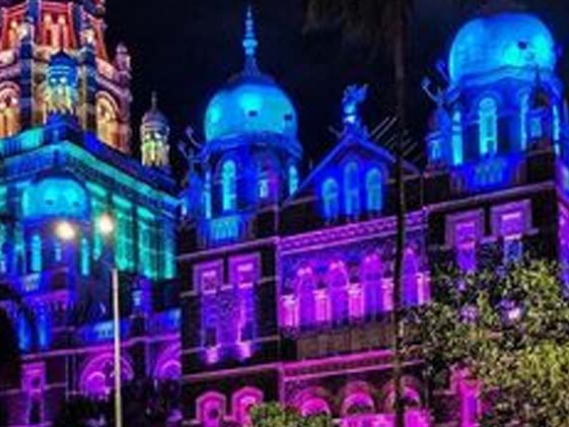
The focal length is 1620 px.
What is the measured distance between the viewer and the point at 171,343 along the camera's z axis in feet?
216

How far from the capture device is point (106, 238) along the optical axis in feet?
256

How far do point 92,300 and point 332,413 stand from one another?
1951 centimetres

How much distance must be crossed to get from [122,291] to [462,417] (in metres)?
23.7

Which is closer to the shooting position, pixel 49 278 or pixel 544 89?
pixel 544 89

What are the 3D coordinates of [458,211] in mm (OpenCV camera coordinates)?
(5902, -66, 55453)

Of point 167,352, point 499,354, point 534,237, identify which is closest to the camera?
point 499,354

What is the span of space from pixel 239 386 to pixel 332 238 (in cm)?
643

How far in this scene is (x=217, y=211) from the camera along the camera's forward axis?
61262mm

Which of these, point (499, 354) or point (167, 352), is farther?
point (167, 352)

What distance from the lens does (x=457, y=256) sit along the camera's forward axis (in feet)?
181

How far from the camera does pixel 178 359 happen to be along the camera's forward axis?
64.0m

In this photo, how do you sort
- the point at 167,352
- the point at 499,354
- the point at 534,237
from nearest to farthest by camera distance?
the point at 499,354
the point at 534,237
the point at 167,352

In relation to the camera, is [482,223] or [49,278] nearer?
[482,223]

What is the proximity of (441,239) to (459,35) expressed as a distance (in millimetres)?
7824

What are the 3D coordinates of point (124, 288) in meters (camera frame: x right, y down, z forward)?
(-7.24, 3.40, 73.26)

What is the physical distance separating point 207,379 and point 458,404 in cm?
1014

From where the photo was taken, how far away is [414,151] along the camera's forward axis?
6056cm

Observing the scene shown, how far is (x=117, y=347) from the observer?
3400 cm

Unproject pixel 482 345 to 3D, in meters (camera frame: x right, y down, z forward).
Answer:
(4.20, 2.80, 34.51)

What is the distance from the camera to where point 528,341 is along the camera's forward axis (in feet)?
112

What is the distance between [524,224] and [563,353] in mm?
21104

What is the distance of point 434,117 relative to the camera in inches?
2245
